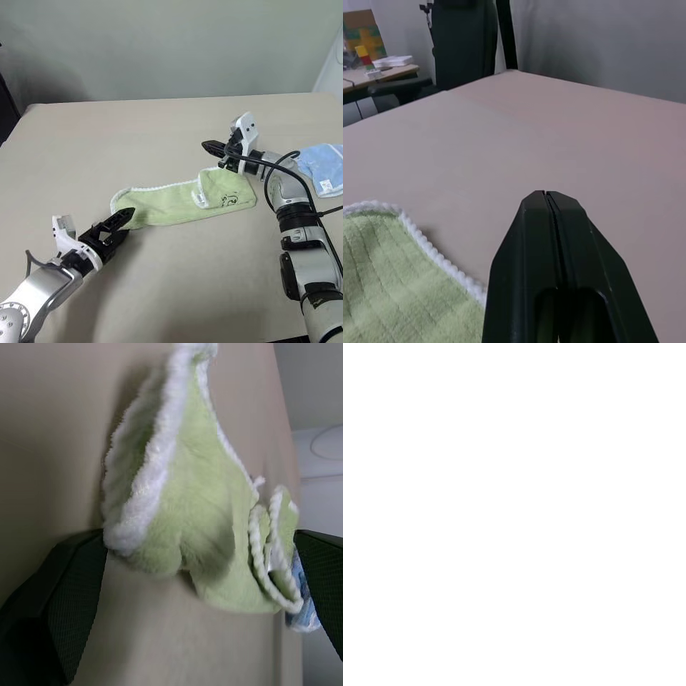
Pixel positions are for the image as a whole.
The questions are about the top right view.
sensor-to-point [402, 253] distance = 21.9 cm
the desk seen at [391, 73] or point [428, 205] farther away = the desk seen at [391, 73]
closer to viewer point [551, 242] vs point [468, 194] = point [551, 242]
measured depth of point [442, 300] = 17.9 cm
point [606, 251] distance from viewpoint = 6.6 cm
